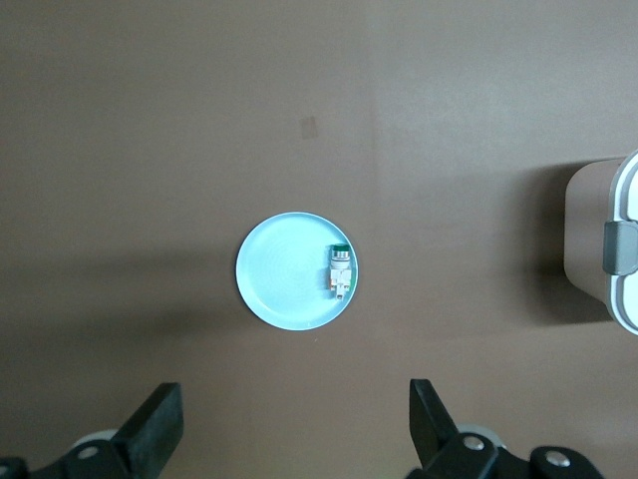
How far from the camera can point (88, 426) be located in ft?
2.10

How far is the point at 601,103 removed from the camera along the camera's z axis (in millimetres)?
566

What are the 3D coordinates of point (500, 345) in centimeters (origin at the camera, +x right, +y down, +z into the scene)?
(29.2, 16.7, 62.9)

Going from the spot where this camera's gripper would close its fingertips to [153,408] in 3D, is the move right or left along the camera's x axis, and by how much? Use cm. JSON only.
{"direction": "left", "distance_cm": 4.6}

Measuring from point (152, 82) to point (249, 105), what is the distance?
144 millimetres

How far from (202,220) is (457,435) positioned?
53.3 centimetres

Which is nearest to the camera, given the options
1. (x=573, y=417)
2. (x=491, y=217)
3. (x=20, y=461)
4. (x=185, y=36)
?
(x=20, y=461)

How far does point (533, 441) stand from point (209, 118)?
0.75m

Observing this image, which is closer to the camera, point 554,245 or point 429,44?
point 429,44

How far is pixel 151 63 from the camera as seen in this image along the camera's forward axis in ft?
1.80

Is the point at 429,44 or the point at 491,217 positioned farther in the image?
the point at 491,217

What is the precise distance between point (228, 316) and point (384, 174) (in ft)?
1.08

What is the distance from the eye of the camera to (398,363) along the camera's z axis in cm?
63.2

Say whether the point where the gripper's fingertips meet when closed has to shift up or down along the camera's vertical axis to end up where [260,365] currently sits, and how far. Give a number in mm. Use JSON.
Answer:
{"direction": "down", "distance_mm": 136}

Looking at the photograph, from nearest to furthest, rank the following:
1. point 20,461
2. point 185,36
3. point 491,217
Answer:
point 20,461 → point 185,36 → point 491,217

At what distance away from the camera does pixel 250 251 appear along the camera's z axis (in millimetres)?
590

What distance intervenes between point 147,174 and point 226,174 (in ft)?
0.39

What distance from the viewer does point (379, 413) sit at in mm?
646

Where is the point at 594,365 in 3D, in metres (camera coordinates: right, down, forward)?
(0.453, 0.203, 0.637)

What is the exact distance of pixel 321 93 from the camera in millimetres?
559

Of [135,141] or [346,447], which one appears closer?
[135,141]

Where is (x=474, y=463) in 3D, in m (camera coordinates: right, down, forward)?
(0.038, 0.055, 0.096)

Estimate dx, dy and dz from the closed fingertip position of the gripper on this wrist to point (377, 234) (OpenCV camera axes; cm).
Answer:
(9.5, -7.7, 43.1)

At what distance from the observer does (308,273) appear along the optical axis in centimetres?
60.1

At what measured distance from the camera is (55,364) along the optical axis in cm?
62.2

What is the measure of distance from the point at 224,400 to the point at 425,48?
62.8cm

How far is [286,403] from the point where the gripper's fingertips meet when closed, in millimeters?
520
